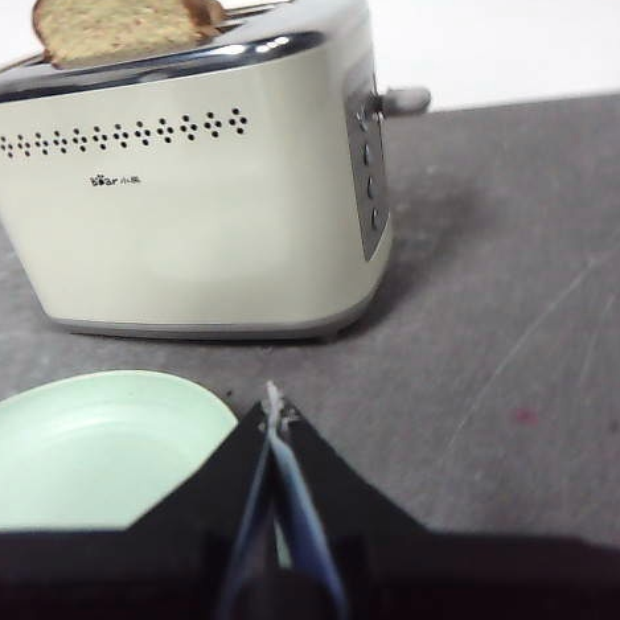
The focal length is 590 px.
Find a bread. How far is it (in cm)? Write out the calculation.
Pixel: (85, 24)
Edge pixels: (35, 25), (213, 25)
Apparent size = 213 - 35 = 178 px
Actual size ~ 10.0 cm
Distance from the camera = focal length * actual size / apparent size = 590 * 10.0 / 178 = 33.1 cm
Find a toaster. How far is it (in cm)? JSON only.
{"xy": [185, 193], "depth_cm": 32.4}
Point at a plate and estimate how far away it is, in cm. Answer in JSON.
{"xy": [82, 451], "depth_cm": 32.5}
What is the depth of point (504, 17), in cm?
64.7
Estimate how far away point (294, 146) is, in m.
0.300
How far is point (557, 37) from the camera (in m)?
0.642
